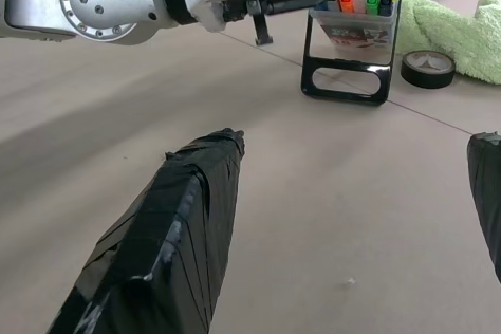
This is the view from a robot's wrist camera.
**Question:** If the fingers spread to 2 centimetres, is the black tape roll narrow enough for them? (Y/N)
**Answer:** N.

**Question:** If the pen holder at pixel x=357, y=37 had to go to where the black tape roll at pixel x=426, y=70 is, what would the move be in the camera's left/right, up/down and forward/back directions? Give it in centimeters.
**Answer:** 6.1 to the right / 3.0 down / 0.4 back

